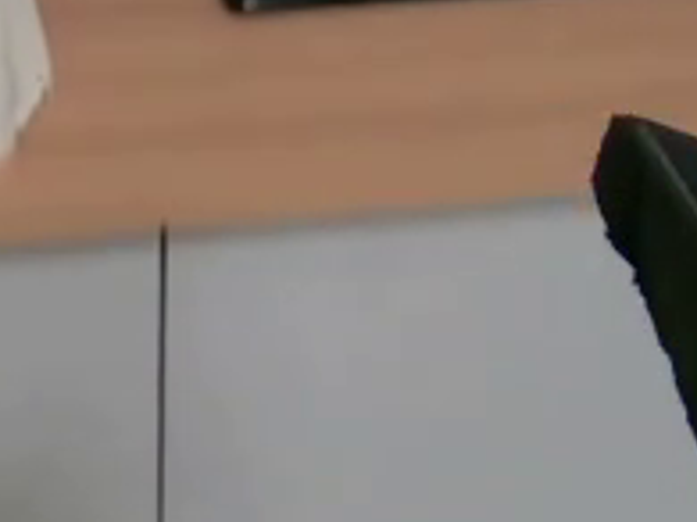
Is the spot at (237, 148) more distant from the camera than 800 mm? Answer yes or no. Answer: no
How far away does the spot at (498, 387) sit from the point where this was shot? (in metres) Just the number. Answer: 0.500
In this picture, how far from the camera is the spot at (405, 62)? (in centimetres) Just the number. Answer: 42.4
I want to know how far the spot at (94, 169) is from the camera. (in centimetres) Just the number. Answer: 36.8
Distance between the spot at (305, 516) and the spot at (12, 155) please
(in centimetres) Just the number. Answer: 26.0
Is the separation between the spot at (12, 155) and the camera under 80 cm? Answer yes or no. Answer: yes
